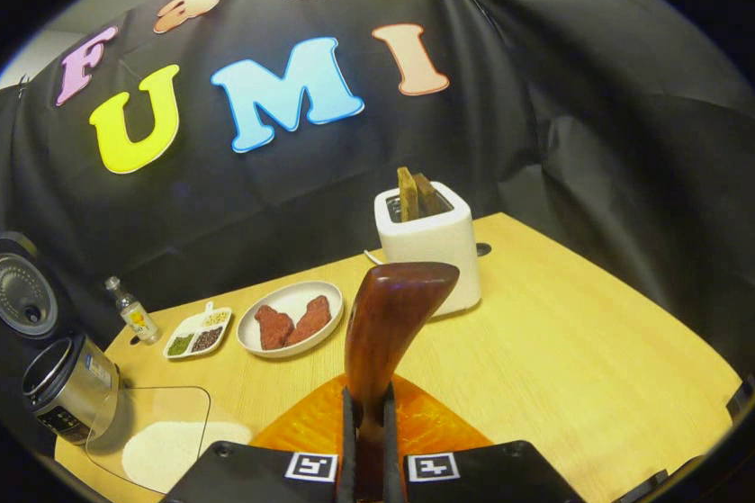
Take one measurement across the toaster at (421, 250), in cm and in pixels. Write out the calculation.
Real size ≈ 11.0 cm
Edge pixels: (386, 259), (474, 239)
Apparent size = √((474 − 386)² + (259 − 239)²) = 90 px
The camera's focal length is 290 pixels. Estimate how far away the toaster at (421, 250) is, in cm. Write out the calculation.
Distance = focal length × real size ÷ apparent size = 290 × 11.0 ÷ 90 = 35.4 cm
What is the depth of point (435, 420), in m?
0.09
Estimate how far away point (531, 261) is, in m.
0.44
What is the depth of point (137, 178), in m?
0.61
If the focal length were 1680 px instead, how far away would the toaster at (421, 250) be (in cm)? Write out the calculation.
Distance = focal length × real size ÷ apparent size = 1680 × 11.0 ÷ 90 = 205.3 cm
